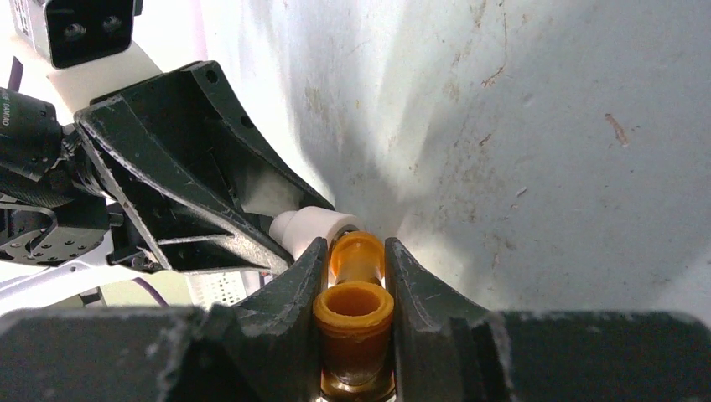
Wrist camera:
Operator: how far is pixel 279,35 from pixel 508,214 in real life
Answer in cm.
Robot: 20.9 centimeters
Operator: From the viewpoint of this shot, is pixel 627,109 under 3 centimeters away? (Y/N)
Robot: N
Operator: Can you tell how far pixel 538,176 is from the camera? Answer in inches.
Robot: 3.8 inches
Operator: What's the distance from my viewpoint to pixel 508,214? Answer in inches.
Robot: 4.3 inches
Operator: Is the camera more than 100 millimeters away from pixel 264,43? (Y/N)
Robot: Y
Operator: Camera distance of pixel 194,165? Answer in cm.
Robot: 21.4 centimeters
